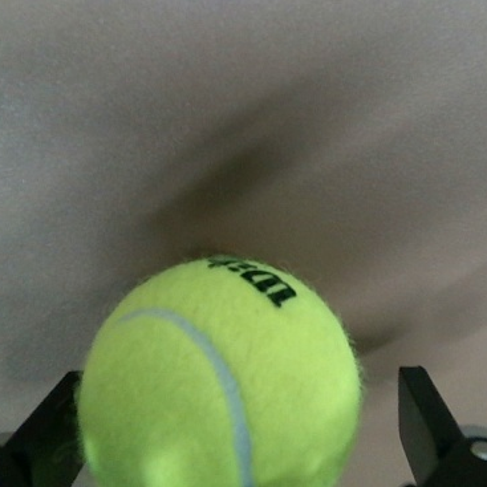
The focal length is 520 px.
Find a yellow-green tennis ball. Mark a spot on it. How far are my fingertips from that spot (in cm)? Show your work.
Where the fingertips would meet: at (248, 378), depth ~ 16.4 cm
Yellow-green tennis ball: at (220, 389), depth ~ 10.4 cm
Ahead = object depth - fingertip depth = 10.4 - 16.4 = -6.0 cm
Right of the fingertips ~ -0.2 cm
Down from the fingertips ~ -2.0 cm
Straight-line distance = sqrt(ahead**2 + right**2 + down**2) = sqrt((-6.0)**2 + (-0.2)**2 + (-2.0)**2) = 6.3 cm
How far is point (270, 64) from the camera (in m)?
0.13
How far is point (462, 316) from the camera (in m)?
0.16
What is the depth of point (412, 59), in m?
0.13
